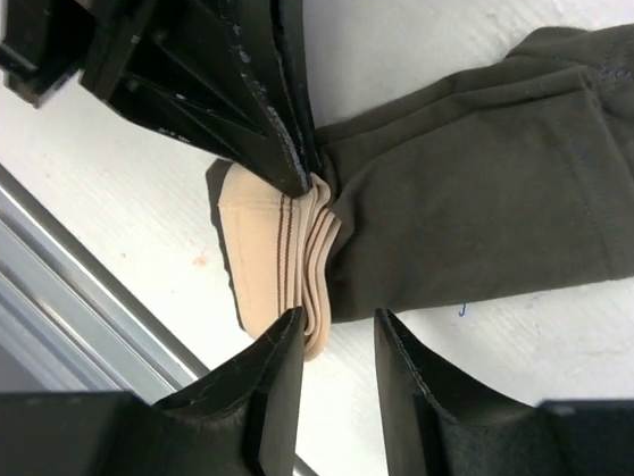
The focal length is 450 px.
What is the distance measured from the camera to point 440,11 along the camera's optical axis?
16.6cm

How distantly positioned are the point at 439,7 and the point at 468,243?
0.299ft

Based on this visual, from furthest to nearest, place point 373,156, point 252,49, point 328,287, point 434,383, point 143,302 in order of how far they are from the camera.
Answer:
point 143,302 > point 328,287 > point 373,156 > point 252,49 > point 434,383

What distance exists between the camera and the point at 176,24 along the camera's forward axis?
12.5 cm

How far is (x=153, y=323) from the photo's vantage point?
252mm

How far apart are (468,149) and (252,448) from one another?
128 millimetres

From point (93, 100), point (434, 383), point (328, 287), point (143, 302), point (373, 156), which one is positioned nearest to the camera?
point (434, 383)

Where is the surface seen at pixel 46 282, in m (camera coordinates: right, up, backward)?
(-0.154, -0.025, -0.261)

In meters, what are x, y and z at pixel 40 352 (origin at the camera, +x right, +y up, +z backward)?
(-0.166, -0.069, -0.277)

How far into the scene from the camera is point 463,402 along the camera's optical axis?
0.068 m

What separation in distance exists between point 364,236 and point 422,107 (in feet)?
0.186

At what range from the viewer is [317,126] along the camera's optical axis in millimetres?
194

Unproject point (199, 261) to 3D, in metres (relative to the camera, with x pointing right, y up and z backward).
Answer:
(-0.060, -0.012, -0.232)

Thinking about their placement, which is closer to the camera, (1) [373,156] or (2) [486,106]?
(2) [486,106]

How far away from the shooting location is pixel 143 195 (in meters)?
0.230

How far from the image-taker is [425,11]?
16.8 centimetres

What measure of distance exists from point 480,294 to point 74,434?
0.165m

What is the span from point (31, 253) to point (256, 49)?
0.207 metres

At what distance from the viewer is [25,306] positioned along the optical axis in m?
0.270

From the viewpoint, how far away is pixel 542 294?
18.4 centimetres

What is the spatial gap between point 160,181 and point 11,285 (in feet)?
0.403

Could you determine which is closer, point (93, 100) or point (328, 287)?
point (328, 287)
